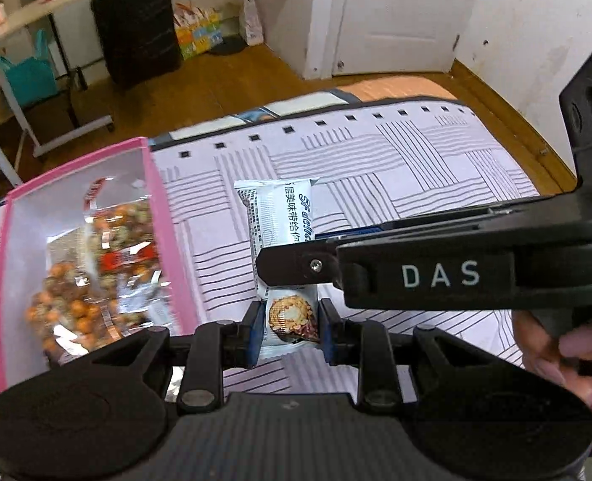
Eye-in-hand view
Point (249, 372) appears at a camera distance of 29.6 cm.
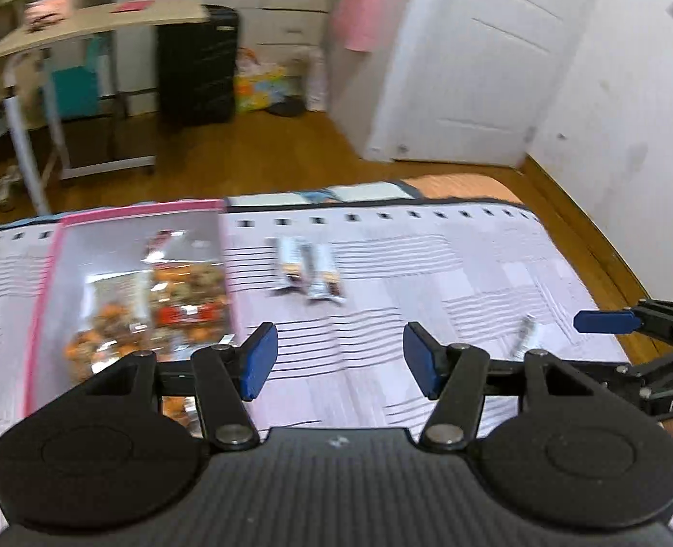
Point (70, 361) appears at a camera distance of 26.3 cm.
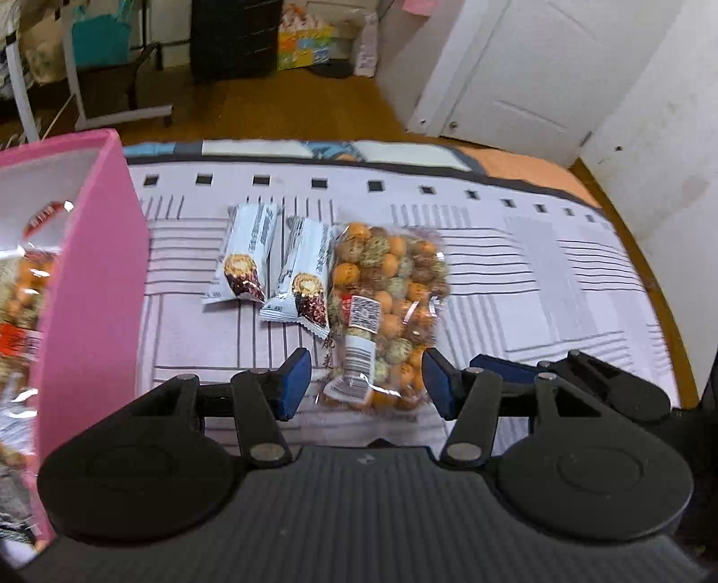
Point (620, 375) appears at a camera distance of 14.7 cm.
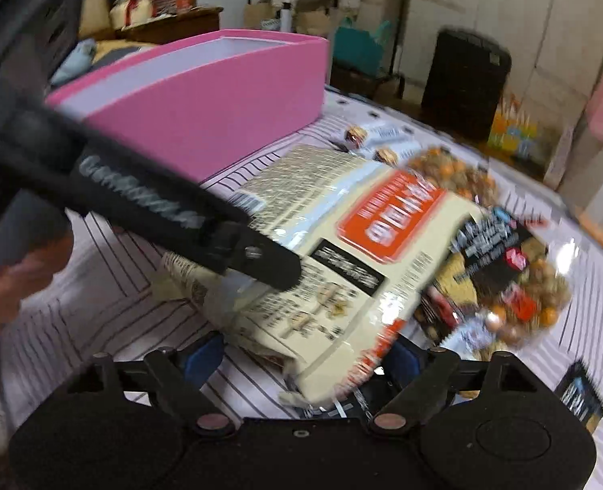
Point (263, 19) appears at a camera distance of 135.1 cm.
